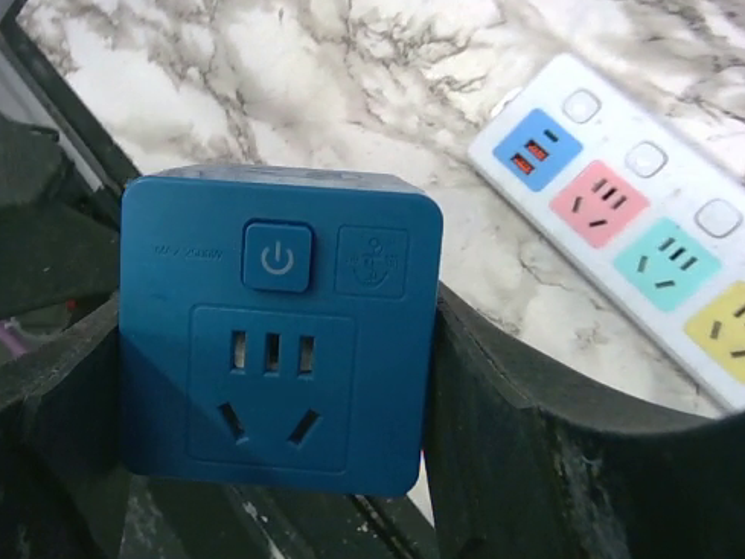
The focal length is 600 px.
<question>Give your best guess for how wide the pink plug block seen at (599, 204) is.</question>
<answer>Measured across, the pink plug block seen at (599, 204) comes to 34 millimeters.</answer>
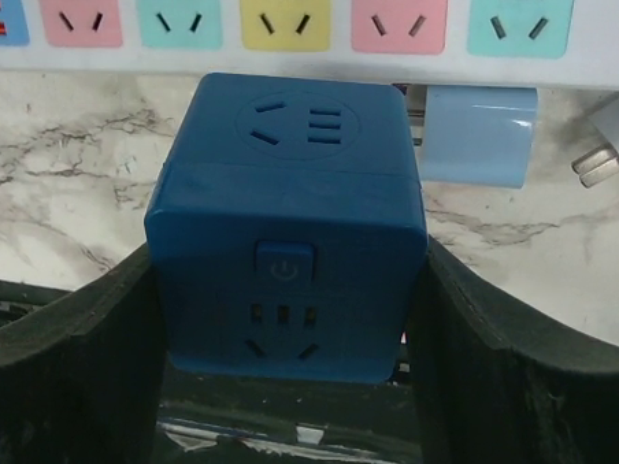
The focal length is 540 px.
<question>Give your best guess for how wide the dark blue cube adapter is.</question>
<answer>Measured across, the dark blue cube adapter comes to 59 millimeters.</answer>
